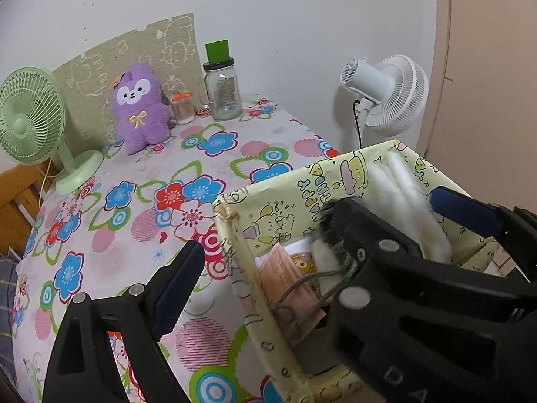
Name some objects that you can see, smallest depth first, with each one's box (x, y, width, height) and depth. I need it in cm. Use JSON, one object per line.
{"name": "pink packet", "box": [258, 243, 68, 103], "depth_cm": 18.2}
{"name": "purple plush toy", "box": [112, 63, 59, 91], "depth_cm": 42.0}
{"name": "glass jar", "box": [204, 59, 38, 62], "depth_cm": 45.7}
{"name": "cotton swab container", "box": [170, 91, 25, 33], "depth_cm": 49.4}
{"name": "white fan", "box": [341, 55, 88, 84], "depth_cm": 61.1}

